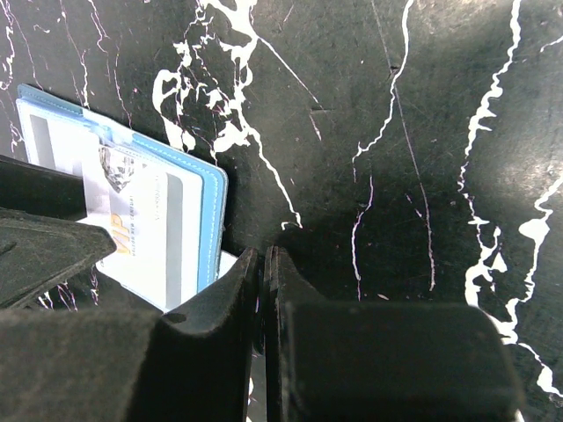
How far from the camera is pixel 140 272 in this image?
0.190 metres

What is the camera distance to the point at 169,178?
0.149m

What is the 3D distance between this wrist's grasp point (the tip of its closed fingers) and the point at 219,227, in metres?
0.023

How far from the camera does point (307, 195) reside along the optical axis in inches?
5.38

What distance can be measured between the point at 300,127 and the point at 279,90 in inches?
0.60

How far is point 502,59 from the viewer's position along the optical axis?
0.298 feet

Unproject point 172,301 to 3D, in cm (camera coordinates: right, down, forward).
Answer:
(-6.0, 4.8, 18.9)

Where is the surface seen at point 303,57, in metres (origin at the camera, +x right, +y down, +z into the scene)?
(0.007, -0.053, 0.116)

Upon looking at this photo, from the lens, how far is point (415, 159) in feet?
0.366

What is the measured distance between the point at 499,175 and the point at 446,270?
3.7 cm

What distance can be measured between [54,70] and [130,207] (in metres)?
0.089

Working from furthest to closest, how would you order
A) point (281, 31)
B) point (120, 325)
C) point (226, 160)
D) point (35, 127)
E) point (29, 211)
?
1. point (35, 127)
2. point (29, 211)
3. point (226, 160)
4. point (281, 31)
5. point (120, 325)

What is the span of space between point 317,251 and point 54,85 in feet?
0.559

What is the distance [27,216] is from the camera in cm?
12.9

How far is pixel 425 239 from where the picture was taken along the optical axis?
0.120 meters

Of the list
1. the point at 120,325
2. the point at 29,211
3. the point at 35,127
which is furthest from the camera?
the point at 35,127

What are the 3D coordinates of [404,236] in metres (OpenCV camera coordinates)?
(0.044, 0.008, 0.123)

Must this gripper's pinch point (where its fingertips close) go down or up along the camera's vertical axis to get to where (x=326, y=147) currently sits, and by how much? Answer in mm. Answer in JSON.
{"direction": "up", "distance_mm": 41}

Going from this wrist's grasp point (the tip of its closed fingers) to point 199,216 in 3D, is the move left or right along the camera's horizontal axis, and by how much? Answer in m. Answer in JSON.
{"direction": "left", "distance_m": 0.028}

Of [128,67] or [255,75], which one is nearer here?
[255,75]

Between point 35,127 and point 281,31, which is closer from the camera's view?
point 281,31

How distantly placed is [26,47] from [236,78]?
0.139 m

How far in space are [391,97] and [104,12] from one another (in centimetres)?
13.1

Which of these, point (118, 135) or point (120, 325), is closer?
point (120, 325)

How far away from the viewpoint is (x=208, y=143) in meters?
0.151

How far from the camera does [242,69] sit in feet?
0.424

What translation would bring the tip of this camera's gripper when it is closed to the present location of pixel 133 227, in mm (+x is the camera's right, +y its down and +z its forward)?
(-67, -10, 25)
